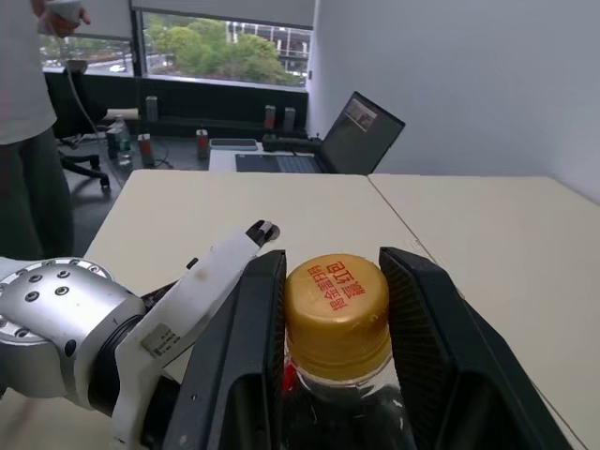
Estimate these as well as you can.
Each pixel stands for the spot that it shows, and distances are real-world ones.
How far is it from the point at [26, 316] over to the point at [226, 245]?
~4.4 inches

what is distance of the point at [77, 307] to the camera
~6.7 inches

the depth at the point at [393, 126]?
~35.9 inches

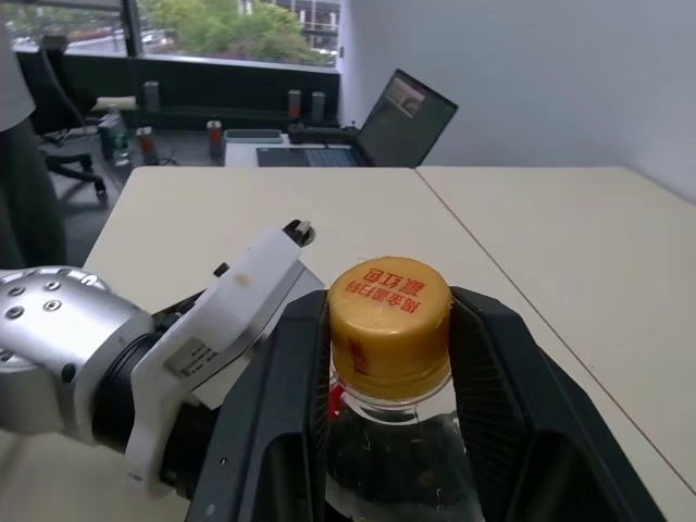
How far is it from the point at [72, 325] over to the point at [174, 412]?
~2.3 inches

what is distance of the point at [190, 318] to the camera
~4.5 inches

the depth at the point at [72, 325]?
~6.3 inches

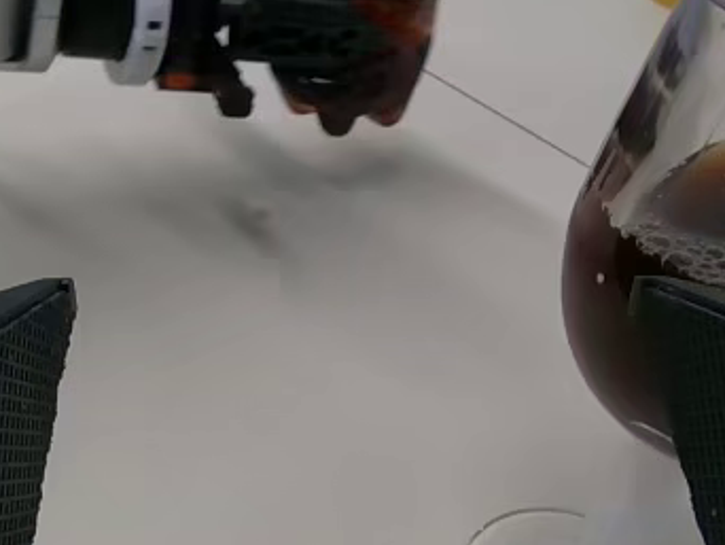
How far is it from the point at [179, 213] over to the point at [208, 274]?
~1.8 inches

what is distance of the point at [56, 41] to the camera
~12.0 inches

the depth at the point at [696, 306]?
~3.8 inches

